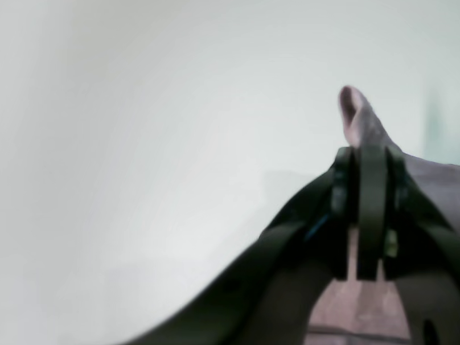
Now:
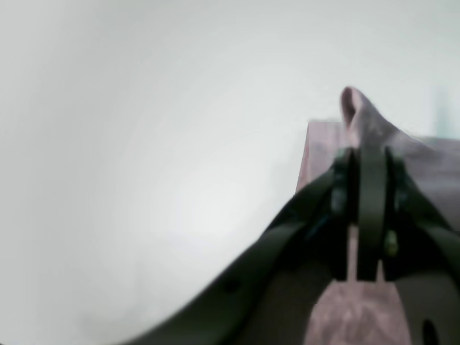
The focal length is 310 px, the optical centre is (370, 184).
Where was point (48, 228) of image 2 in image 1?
out of view
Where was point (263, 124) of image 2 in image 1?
[225, 236]
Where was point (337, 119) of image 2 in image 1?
hidden
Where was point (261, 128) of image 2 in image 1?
[222, 240]
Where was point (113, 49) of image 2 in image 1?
[62, 160]
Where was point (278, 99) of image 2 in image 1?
[241, 209]
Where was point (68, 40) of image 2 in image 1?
[12, 150]
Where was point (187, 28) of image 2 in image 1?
[145, 136]
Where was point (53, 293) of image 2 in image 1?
out of view
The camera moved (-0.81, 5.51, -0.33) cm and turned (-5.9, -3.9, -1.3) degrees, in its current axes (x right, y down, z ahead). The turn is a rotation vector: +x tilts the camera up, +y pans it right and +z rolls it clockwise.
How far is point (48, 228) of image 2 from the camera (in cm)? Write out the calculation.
Same point in image 1: out of view, so can't triangulate
Estimated depth ≈ 21.4 cm
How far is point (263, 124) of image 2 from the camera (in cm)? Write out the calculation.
Same point in image 1: (225, 236)
Lens distortion: small
Without the rotation = (225, 236) rotated by (5.9, 3.9, 1.3) degrees = (251, 200)
Parallax in y = 200 − 124 = 76 px
Pixels from centre = 200 − 184 = 16 px
Depth = (focal length × move down − pixels from centre × move ahead) / parallax = (310 × 5.51 − 16 × (-0.33)) / 76 = (1708.1 − (-5.28)) / 76 = 1713.38 / 76 = 22.5 cm
